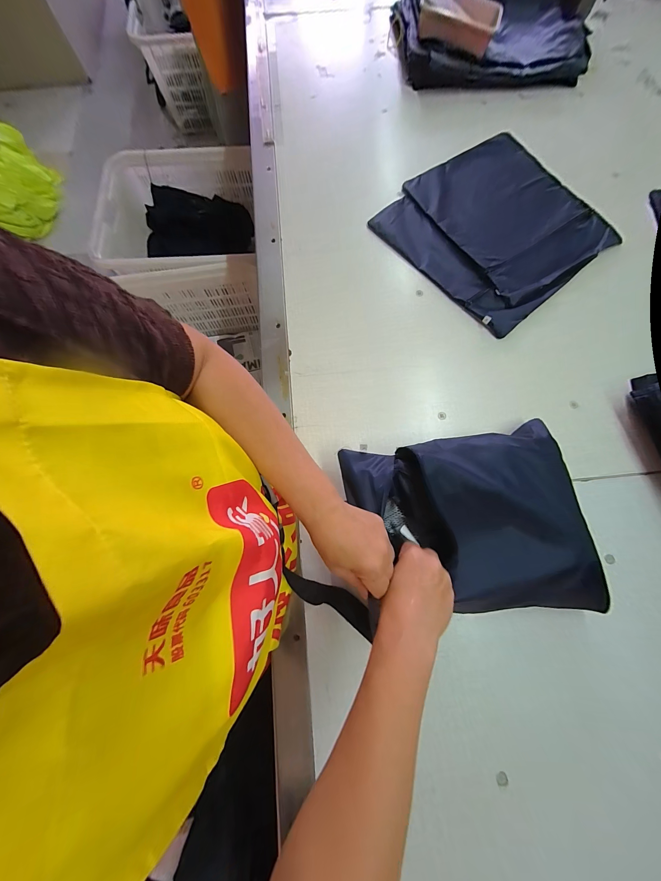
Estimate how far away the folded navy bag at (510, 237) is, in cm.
54.8
